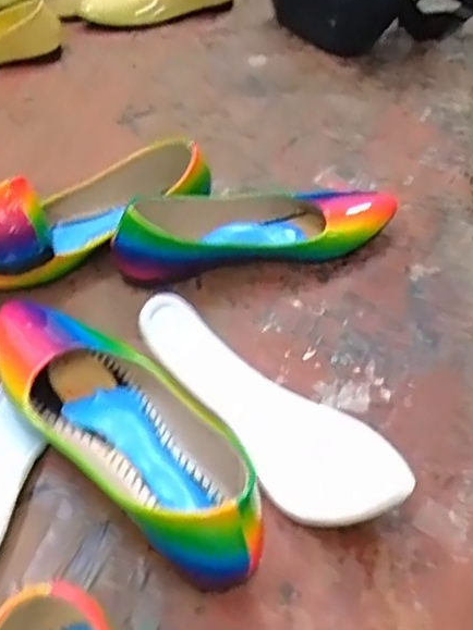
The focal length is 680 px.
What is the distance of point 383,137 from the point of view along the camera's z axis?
0.768 metres

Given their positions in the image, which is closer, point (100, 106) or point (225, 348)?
point (225, 348)

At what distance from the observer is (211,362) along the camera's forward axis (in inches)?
18.89

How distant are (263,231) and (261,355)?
151mm

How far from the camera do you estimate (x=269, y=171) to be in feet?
2.304

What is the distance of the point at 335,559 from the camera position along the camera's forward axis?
39.1 cm

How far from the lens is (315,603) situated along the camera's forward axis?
375mm

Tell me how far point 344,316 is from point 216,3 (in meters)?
0.725

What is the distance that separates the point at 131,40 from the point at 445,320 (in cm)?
64.2

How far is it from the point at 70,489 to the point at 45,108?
56.5 centimetres

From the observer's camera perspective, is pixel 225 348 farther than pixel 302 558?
Yes

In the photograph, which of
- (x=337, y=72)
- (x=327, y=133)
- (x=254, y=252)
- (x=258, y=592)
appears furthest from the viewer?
(x=337, y=72)

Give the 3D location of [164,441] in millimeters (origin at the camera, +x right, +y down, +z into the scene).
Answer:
(-47, 82, 441)

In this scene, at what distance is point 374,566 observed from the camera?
392 millimetres

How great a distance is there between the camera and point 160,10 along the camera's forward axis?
98.4cm

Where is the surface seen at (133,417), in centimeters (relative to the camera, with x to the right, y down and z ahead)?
(-6.8, 6.8, 45.1)

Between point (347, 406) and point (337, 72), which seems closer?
point (347, 406)

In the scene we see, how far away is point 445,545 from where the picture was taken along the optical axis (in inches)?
15.74

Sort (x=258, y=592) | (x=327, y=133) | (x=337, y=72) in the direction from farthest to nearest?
(x=337, y=72) > (x=327, y=133) > (x=258, y=592)

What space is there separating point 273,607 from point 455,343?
0.254 metres

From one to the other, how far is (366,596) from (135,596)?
127 millimetres

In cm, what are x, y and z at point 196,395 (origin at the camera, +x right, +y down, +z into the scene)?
(-2.7, 5.4, 45.9)

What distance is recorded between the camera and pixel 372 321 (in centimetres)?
54.8
